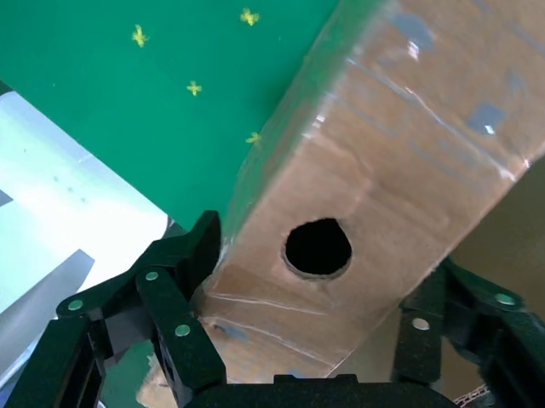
### How far is the spot at x=507, y=228 from me, looking through this camera? Round it.
30cm.

### The spot at x=189, y=189 — depth? Round it.
33cm.

### Depth to the spot at x=540, y=233, please. Round it.
29cm.

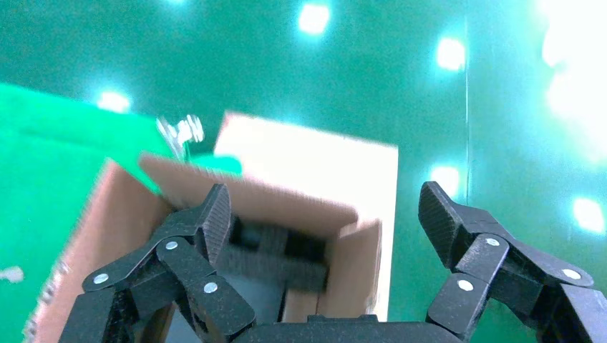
### How far is the spot at x=484, y=116 from me, looking through this camera? Round it.
52cm.

### The spot at x=283, y=165 — depth? Round it.
46cm.

### Depth to the spot at x=424, y=30, please. Round it.
55cm.

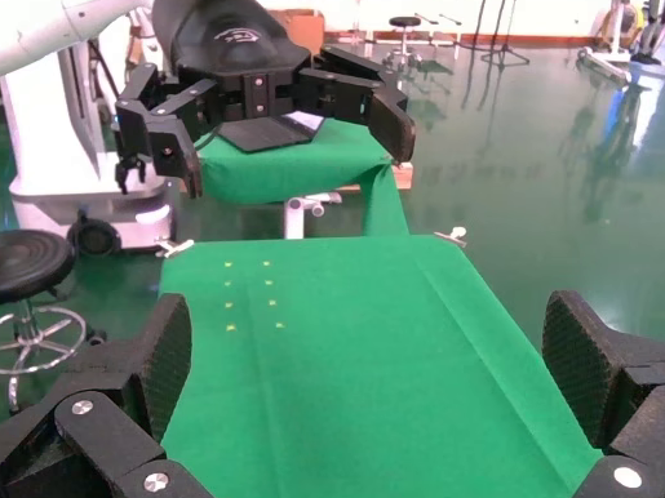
### How far is the spot at x=333, y=341 from me, looking through this camera? Round it.
78cm.

### The spot at x=478, y=347 — depth? Round it.
79cm.

### Depth to the spot at x=530, y=485, please. Round it.
59cm.

